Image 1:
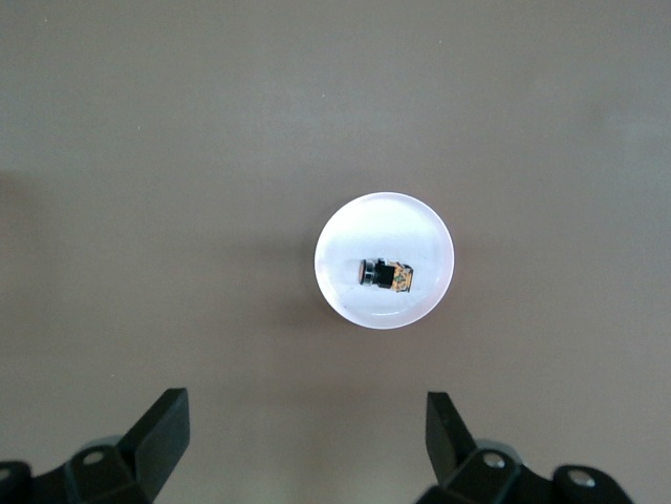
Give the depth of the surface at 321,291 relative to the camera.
53.9 cm

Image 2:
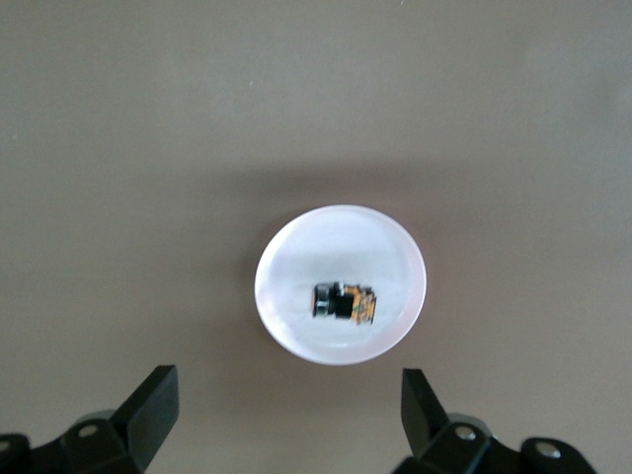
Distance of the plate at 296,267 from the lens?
42.1 cm

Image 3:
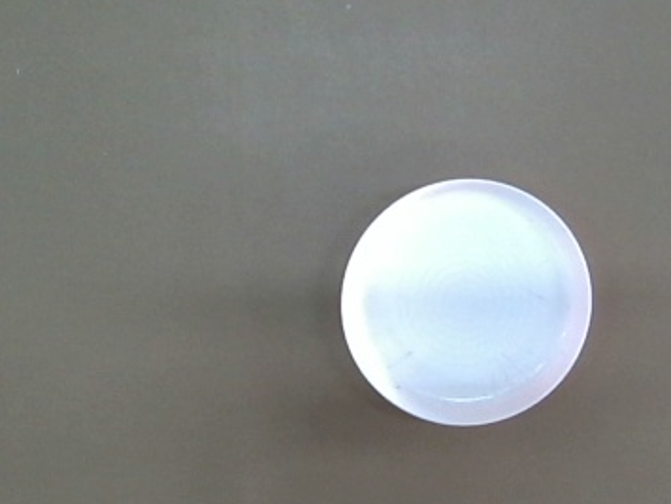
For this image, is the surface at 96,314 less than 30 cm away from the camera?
No

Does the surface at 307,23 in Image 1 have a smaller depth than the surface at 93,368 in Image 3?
Yes

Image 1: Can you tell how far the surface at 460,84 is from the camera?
51.3 cm

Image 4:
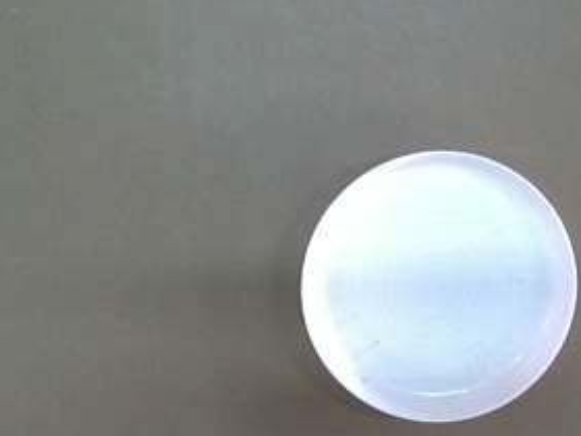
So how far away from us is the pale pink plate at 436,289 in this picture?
54.5 cm

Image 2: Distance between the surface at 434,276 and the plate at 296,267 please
15.5 cm

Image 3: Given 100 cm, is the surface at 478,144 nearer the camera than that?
Yes

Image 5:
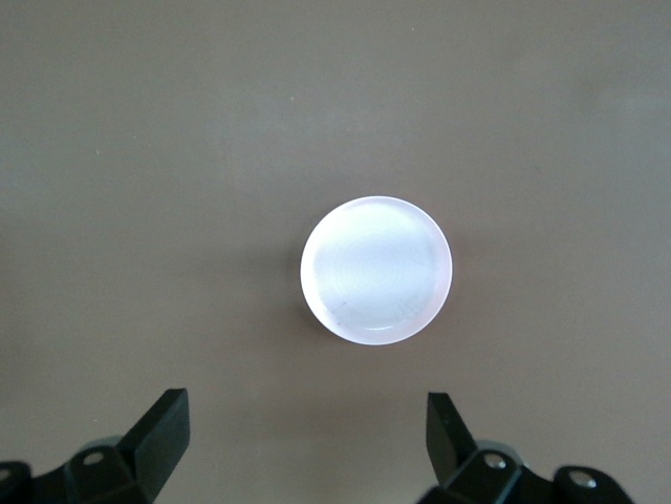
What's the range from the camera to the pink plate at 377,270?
51.0 cm

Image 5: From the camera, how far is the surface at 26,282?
50.4 cm

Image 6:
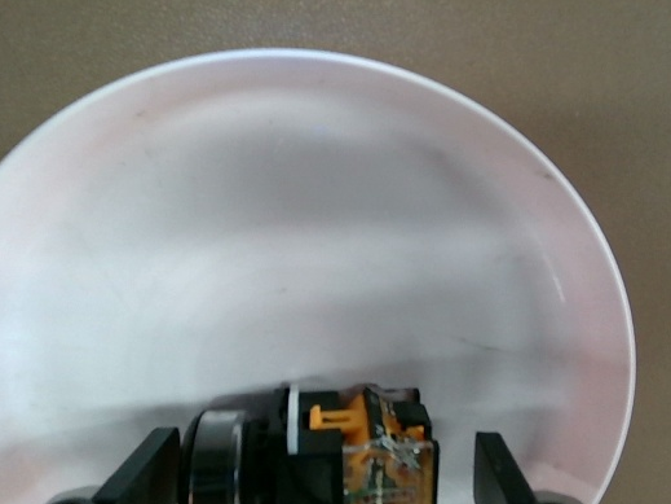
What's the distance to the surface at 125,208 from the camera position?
13.3 cm

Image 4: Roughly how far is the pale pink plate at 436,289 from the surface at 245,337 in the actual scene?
13.6 cm

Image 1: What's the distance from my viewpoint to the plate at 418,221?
54.2 cm

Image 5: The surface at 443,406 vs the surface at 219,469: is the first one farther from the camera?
No

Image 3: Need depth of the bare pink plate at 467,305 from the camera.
54.6 cm

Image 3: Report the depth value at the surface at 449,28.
52.7 cm

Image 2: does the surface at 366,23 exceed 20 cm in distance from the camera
Yes

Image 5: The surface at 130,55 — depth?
46.3 cm

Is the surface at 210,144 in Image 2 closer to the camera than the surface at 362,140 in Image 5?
Yes

